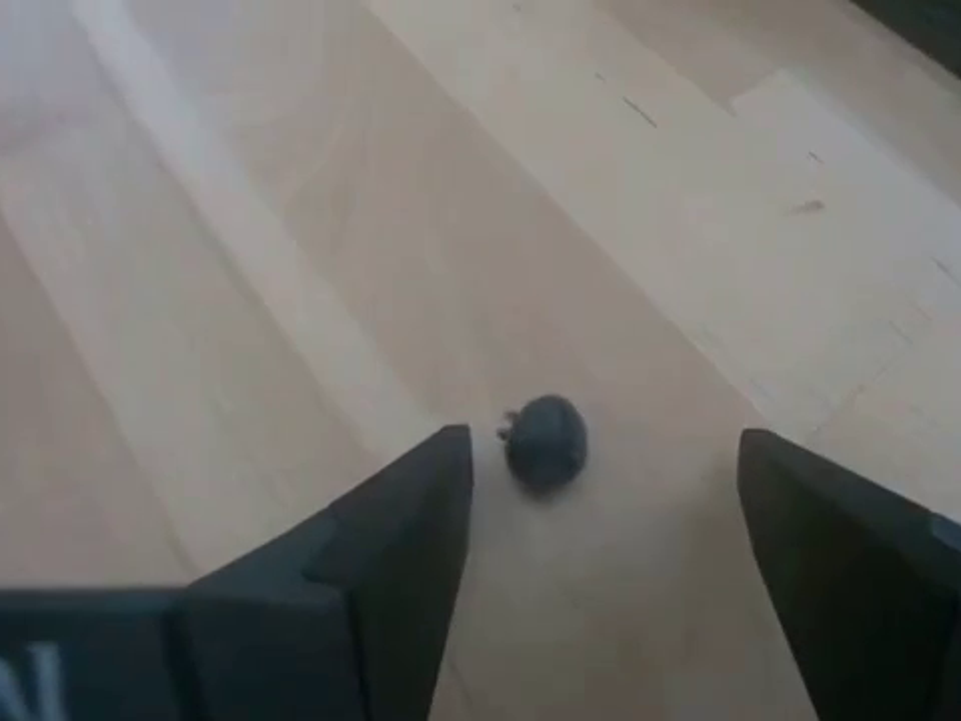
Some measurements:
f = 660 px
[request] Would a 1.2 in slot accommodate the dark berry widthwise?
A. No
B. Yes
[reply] B.
